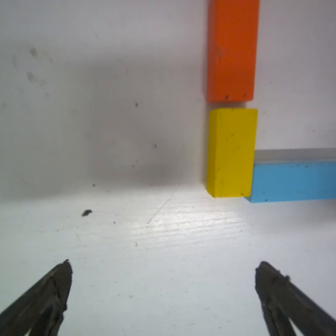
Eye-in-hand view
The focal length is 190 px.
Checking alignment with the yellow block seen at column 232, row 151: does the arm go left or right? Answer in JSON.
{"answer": "right"}
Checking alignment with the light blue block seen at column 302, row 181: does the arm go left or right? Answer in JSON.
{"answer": "right"}
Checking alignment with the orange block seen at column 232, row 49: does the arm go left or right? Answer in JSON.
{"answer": "right"}
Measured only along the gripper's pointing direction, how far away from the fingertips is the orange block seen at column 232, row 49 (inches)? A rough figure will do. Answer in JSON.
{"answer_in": 3}
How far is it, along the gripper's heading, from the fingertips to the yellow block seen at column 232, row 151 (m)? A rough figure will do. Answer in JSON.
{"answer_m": 0.06}
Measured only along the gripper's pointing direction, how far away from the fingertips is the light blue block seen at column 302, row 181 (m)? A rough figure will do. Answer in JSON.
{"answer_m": 0.06}
